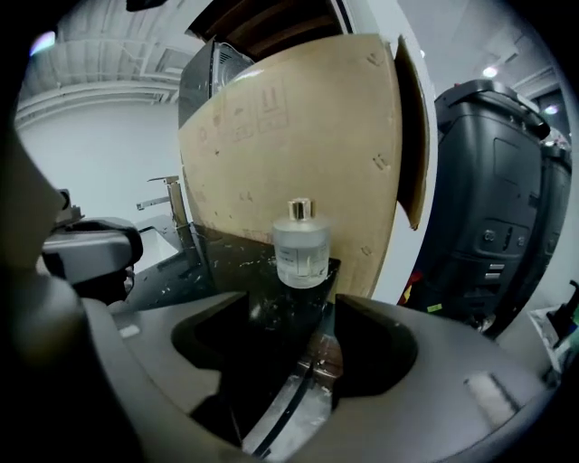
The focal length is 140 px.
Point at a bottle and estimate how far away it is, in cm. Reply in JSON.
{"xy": [300, 245], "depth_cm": 13.2}
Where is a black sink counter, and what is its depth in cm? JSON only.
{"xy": [236, 272], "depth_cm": 18.7}
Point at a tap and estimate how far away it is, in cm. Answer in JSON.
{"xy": [175, 199], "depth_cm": 34.9}
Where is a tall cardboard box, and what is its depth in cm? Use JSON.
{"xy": [298, 137], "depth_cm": 16.1}
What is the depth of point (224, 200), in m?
0.288
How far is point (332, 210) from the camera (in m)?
0.191
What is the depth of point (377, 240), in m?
0.181
